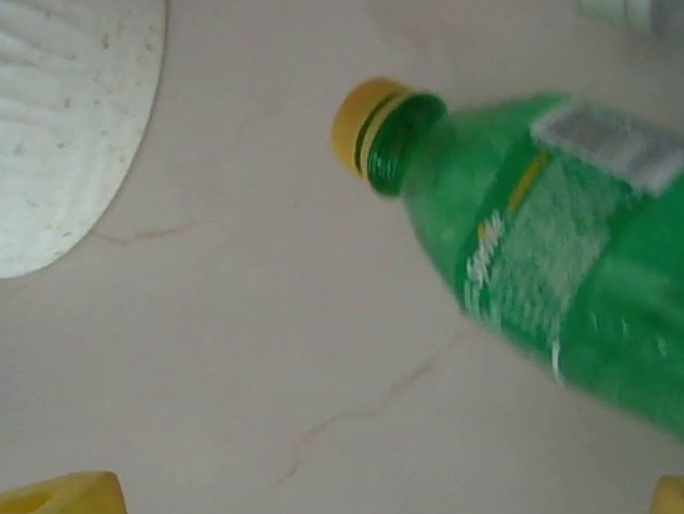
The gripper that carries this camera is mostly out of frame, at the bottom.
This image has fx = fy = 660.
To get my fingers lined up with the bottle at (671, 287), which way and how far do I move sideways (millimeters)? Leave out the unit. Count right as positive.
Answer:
52
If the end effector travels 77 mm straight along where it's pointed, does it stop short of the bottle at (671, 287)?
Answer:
no
